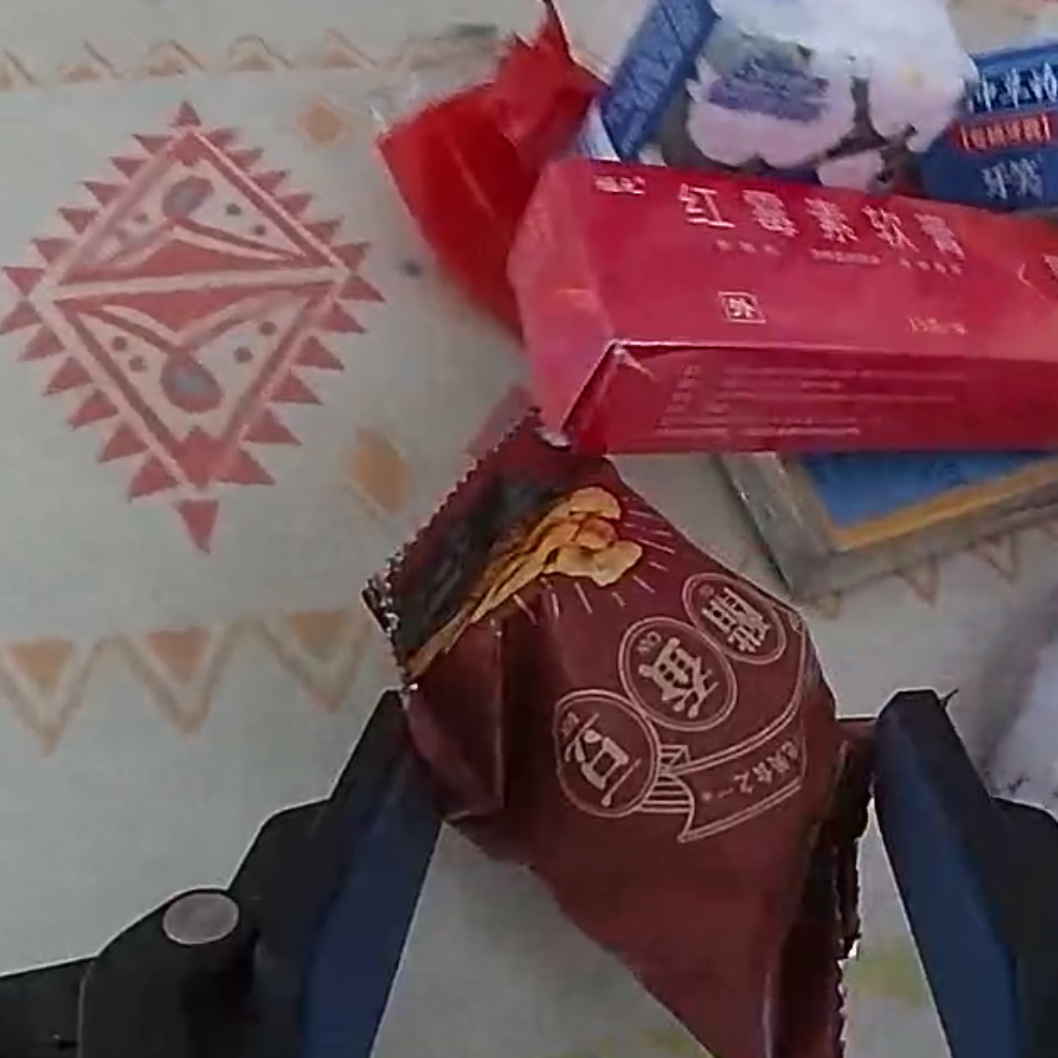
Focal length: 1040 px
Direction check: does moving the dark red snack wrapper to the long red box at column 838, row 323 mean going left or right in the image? right
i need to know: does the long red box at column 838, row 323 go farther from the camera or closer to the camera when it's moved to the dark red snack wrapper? closer
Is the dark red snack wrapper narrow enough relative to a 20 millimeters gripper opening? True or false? false
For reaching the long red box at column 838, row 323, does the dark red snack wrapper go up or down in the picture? up
